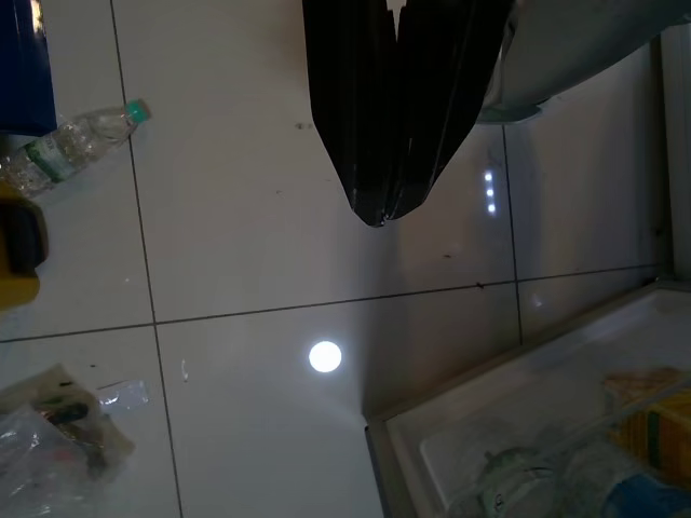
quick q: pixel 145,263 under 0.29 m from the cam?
No.
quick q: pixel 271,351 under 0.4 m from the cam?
No.
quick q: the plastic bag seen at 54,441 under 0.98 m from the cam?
Yes.
